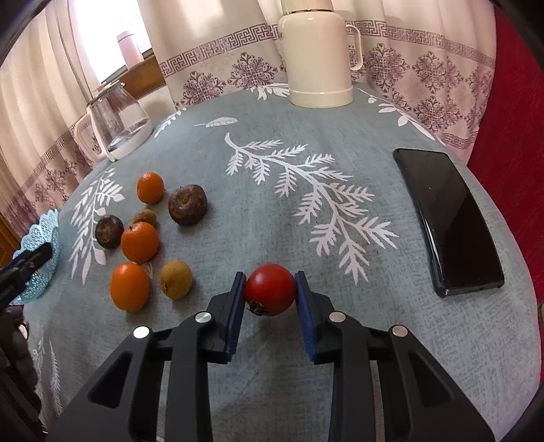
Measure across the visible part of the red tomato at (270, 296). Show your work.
Actual size ~ 2.9 cm
Endpoints: (270, 263), (270, 316)
Size in pixels = 316 - 263 = 53 px
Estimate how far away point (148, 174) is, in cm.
21.7
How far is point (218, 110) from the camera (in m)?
0.397
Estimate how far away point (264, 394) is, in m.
0.089
